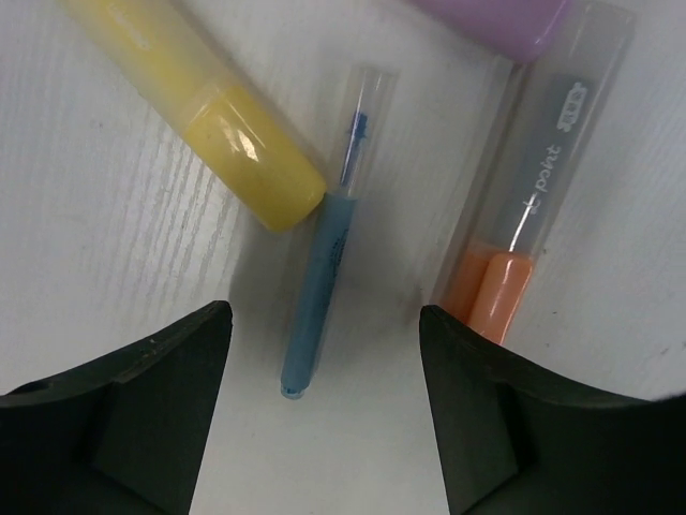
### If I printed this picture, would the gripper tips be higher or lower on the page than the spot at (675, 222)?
Lower.

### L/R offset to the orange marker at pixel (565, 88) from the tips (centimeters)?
Right 7.3 centimeters.

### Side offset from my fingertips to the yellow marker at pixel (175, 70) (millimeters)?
Left 40 millimeters.

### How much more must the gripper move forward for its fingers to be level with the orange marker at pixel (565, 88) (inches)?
1.5 inches.

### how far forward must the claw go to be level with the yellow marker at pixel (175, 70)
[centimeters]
3.3 centimeters.

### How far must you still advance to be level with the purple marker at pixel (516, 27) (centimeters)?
4.0 centimeters.

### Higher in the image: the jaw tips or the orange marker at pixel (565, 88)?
The orange marker at pixel (565, 88).

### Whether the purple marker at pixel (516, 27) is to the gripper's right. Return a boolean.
True

